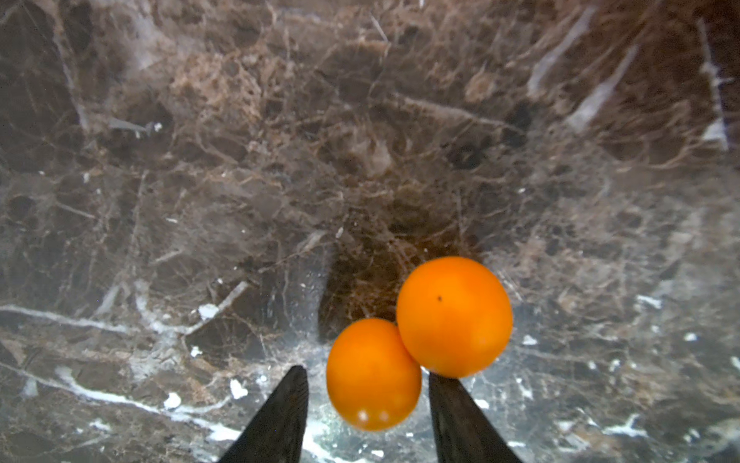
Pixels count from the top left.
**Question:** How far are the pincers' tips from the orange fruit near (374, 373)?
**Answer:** The orange fruit near (374, 373) lies roughly 1.8 centimetres from the fingertips.

